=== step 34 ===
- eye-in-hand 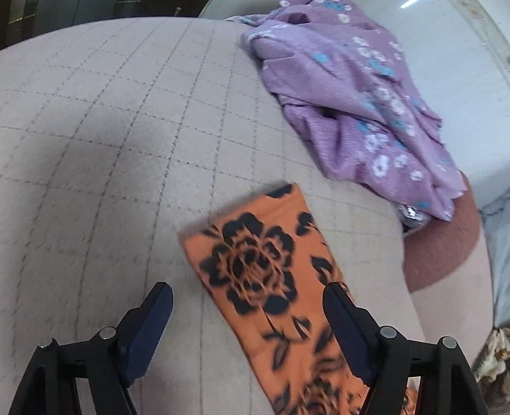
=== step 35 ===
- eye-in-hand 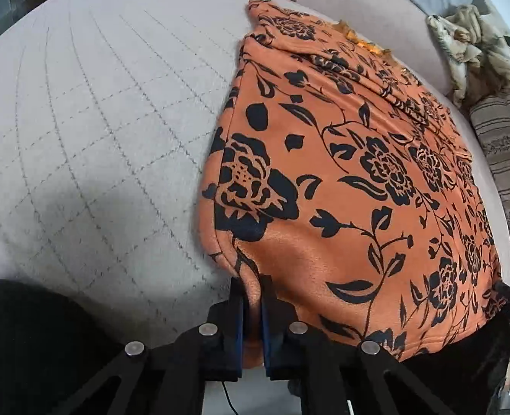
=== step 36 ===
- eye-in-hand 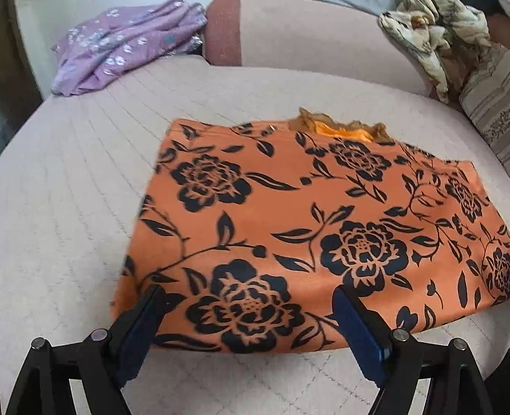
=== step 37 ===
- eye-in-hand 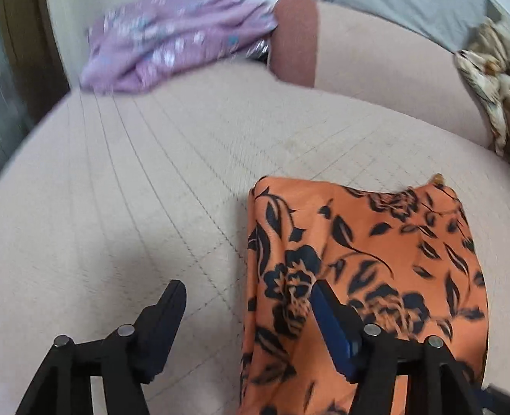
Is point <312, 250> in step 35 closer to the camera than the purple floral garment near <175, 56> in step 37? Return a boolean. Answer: true
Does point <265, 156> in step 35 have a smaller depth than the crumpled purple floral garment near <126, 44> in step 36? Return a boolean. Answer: true
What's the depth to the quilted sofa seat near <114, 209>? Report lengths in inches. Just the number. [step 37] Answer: 9.3
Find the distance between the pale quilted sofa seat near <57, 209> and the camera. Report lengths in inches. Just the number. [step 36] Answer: 8.2
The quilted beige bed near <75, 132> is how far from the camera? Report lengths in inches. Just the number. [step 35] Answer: 4.6
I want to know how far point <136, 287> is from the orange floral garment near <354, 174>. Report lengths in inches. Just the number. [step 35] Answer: 6.5
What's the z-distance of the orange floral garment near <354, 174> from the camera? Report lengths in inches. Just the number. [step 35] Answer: 6.6
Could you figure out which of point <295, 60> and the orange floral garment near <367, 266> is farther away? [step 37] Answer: point <295, 60>
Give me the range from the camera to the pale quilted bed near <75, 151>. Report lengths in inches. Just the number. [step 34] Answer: 4.2
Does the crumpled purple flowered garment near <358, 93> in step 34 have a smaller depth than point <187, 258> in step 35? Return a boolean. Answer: false
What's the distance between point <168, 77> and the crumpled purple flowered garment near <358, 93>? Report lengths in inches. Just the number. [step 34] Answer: 8.5
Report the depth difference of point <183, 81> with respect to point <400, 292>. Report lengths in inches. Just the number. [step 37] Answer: 10.9
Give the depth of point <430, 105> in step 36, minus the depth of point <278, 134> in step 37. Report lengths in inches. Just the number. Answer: 6.2
